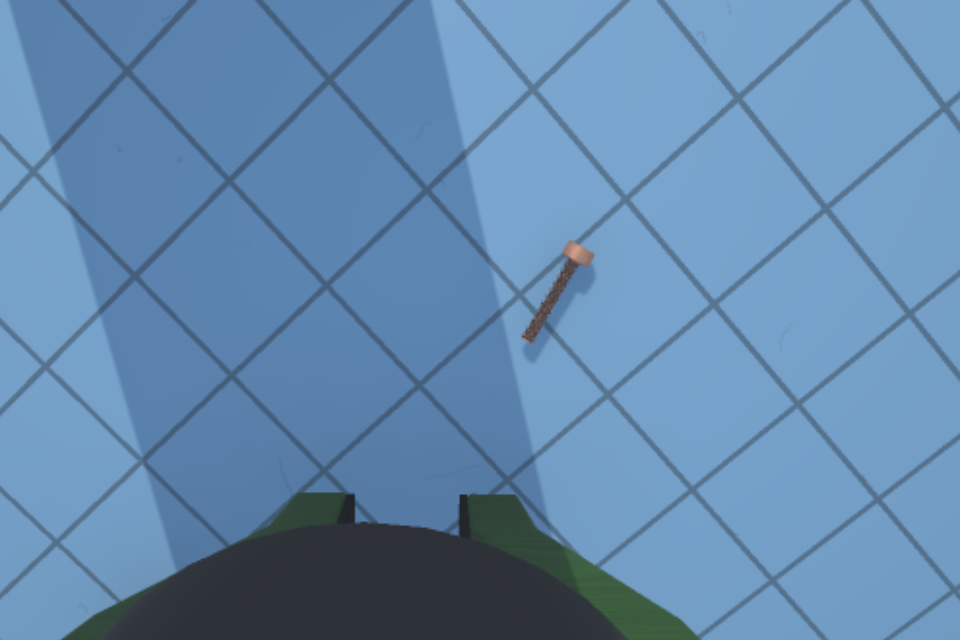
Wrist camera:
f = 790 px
From the wrist camera, does the bolt show up left or right of the gripper?

right

Along the gripper's pointing direction, would the surface at (x=720, y=200) lie beyond a 2 centimeters advance? Answer yes or no.

no

How much further along its pointing direction must the tool tip go to reach the level of the bolt (cm)?

0.6

how far is the hand from the surface at (x=761, y=357) at the finger tips
(in cm)

7.7

Relative to my fingertips, how far to the side is the surface at (x=720, y=200) (cm)? Use signs: + is right.

+6.0

In this image, is the surface at (x=689, y=233) less than 3 centimeters from the tips of the fingers? Answer yes or no.

no

